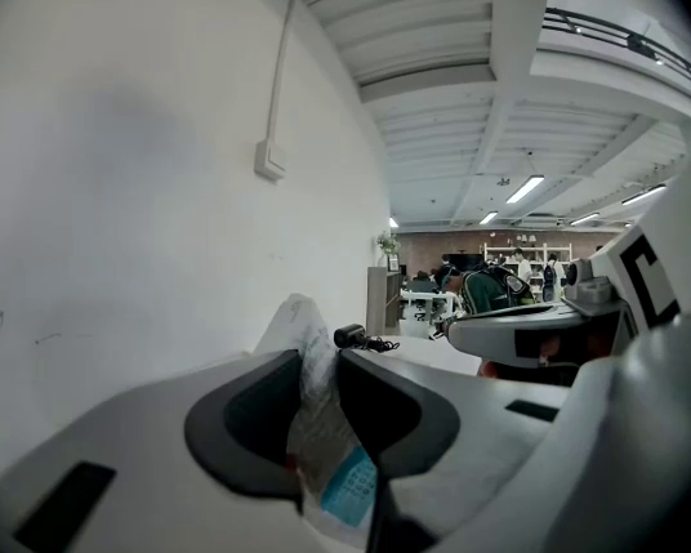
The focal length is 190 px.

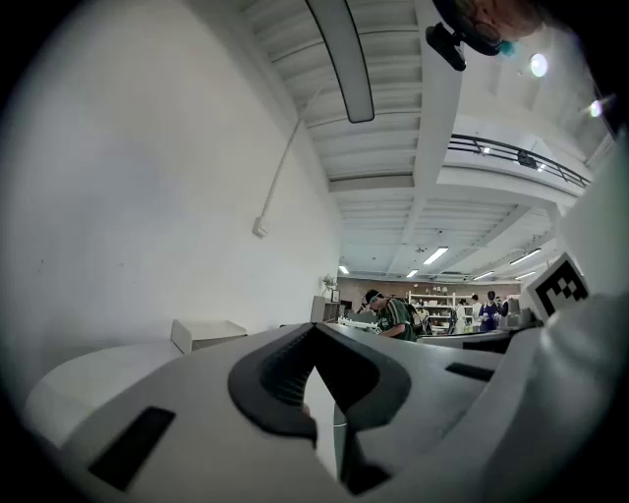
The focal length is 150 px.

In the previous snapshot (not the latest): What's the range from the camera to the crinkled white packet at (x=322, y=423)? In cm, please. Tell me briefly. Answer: Approximately 9.5 cm.
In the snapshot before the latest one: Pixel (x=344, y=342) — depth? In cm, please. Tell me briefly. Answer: Close to 67.6 cm.
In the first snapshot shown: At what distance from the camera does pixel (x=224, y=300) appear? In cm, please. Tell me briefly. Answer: I'd say 38.1 cm.
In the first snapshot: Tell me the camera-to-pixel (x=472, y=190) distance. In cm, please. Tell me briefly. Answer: It's 315.3 cm away.
